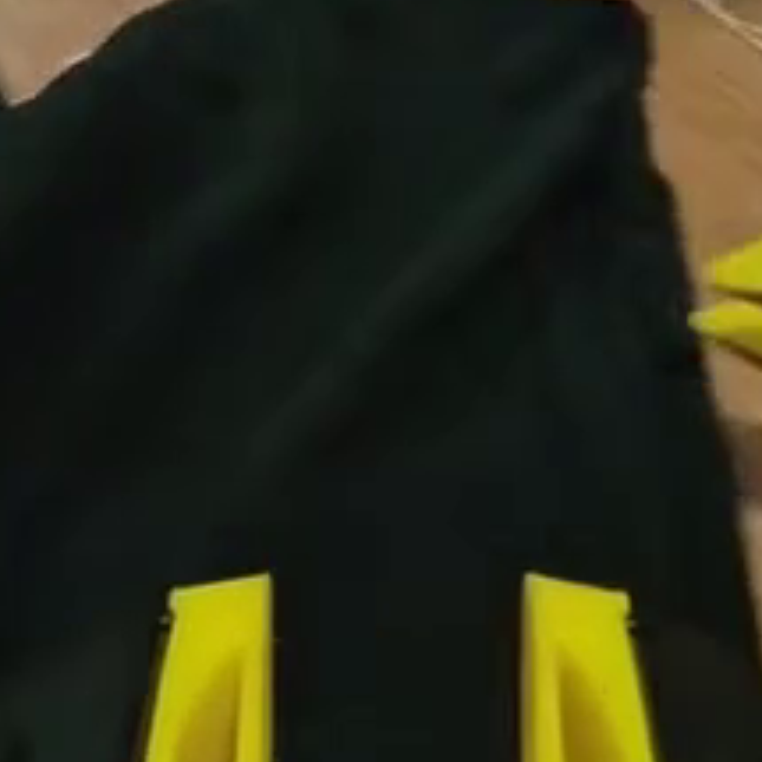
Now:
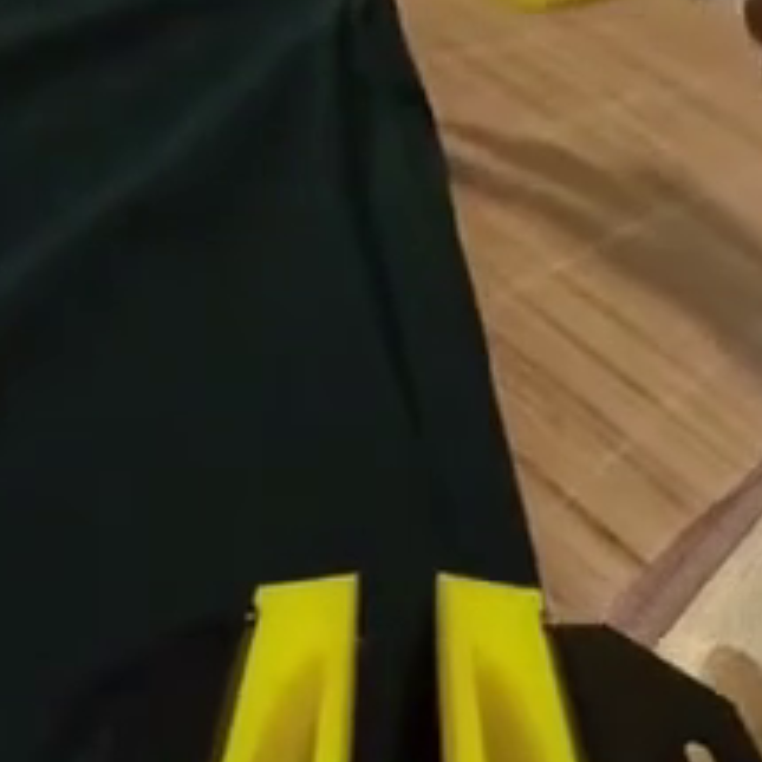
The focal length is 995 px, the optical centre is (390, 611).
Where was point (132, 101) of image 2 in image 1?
[485, 225]
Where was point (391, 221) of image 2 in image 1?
[685, 355]
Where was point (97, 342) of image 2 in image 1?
[488, 413]
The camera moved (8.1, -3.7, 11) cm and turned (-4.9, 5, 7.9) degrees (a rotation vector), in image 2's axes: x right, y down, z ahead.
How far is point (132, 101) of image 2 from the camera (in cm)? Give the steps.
Match in image 1: (485, 225)
Lens distortion: too large to triangulate
Depth ≈ 36.4 cm
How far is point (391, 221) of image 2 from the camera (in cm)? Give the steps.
Match in image 1: (685, 355)
Lens distortion: too large to triangulate
Depth ≈ 34.2 cm
